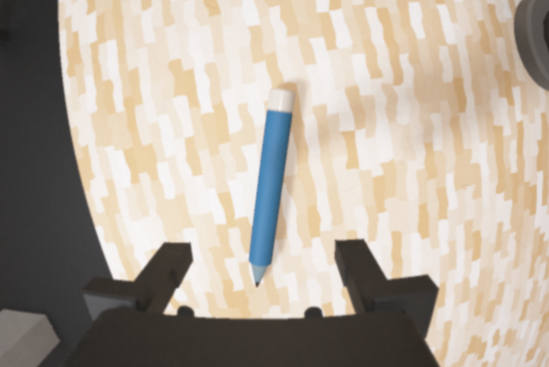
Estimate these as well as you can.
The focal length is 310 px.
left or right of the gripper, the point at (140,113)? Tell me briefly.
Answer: The point at (140,113) lies to the gripper's left.
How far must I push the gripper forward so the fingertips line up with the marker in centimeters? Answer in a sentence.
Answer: Only counting the approach direction, the marker is forward of the fingertip plane by 6.4 cm.
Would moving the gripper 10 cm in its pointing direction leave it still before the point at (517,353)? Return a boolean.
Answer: False
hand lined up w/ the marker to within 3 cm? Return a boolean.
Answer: True
